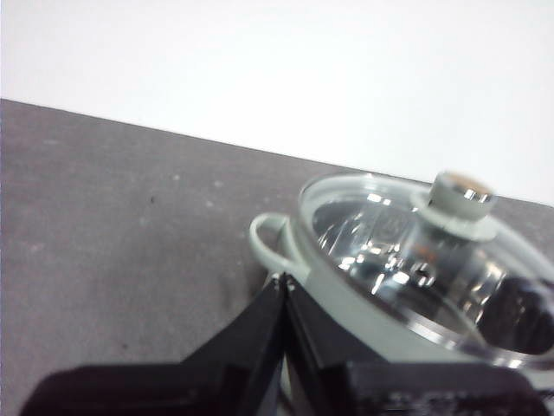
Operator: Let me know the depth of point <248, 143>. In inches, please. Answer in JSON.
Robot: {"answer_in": 31.4}
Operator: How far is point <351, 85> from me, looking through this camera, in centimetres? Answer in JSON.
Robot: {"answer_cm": 77.3}
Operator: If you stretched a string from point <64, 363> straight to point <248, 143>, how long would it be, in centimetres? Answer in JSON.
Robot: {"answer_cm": 57.0}
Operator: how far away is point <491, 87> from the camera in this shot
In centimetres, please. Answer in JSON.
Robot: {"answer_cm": 82.6}
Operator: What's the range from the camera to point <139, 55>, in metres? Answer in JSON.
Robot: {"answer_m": 0.682}
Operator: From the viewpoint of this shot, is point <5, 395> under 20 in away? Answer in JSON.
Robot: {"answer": true}
